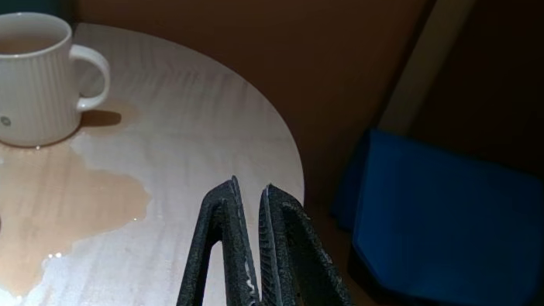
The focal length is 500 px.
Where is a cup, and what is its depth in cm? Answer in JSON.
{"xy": [25, 80], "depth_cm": 42.4}
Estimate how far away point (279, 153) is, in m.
0.47
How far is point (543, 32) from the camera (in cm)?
62.5
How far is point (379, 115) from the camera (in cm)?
81.0
